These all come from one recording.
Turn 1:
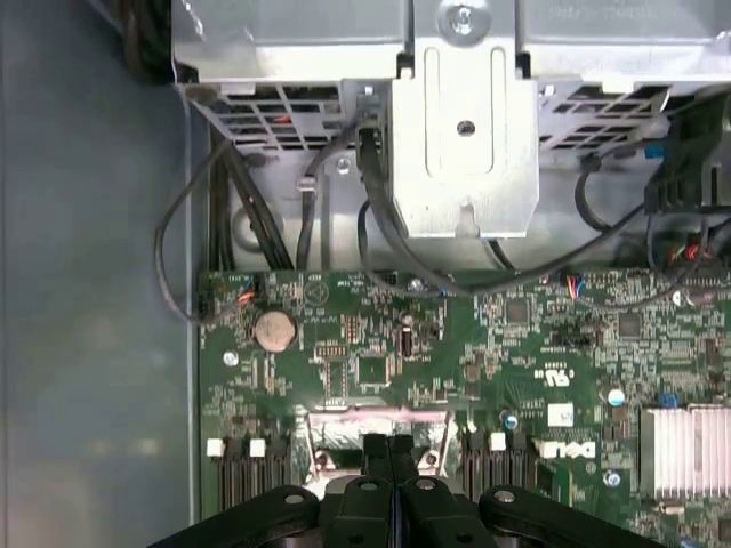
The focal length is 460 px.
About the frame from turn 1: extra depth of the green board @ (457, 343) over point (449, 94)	82 mm.
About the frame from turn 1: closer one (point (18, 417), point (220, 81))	Point (18, 417).
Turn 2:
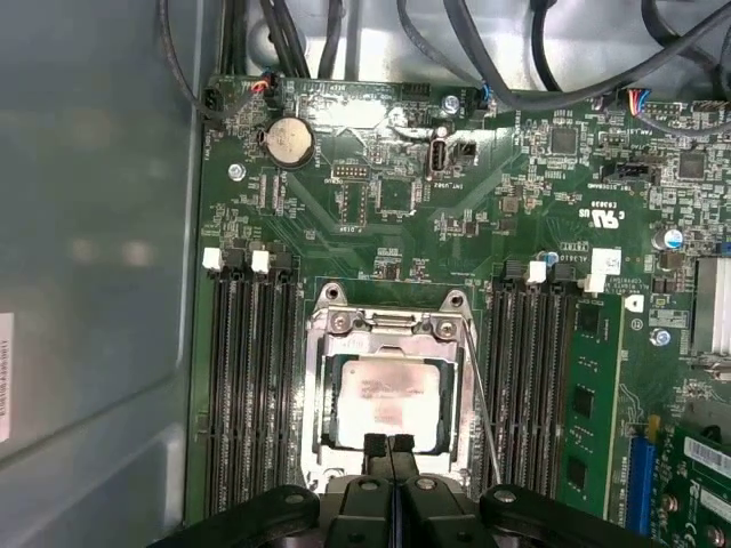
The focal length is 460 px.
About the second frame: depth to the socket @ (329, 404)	203 mm.
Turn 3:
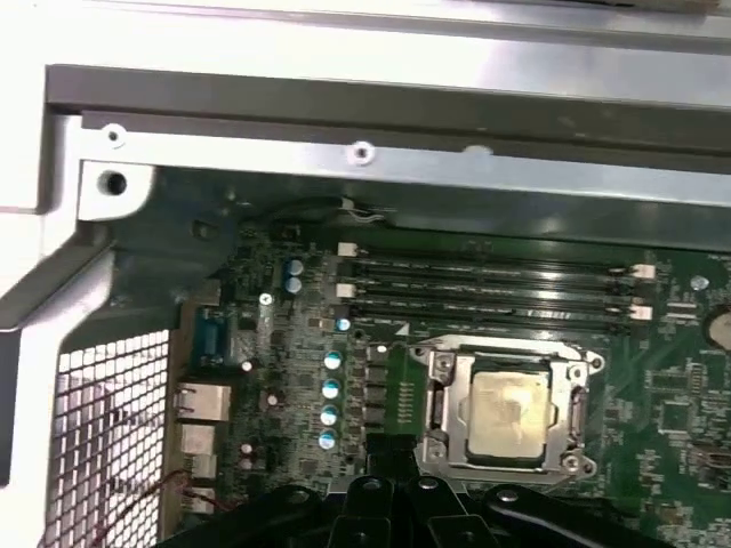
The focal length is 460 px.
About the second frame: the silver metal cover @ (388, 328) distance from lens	198 mm.
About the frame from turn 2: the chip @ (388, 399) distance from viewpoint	196 mm.
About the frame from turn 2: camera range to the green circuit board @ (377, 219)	203 mm.
